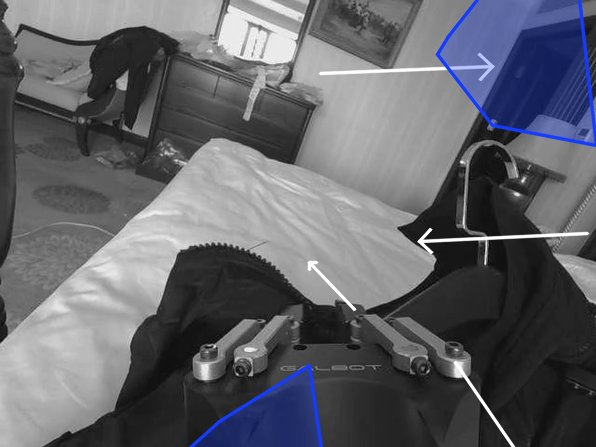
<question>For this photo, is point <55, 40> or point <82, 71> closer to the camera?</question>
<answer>point <82, 71></answer>
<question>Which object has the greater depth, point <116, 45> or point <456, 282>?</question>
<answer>point <116, 45></answer>
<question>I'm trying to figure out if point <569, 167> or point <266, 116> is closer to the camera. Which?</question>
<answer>point <569, 167></answer>
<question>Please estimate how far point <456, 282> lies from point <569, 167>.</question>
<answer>2.70 meters</answer>
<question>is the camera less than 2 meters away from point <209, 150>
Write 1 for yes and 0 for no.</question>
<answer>1</answer>
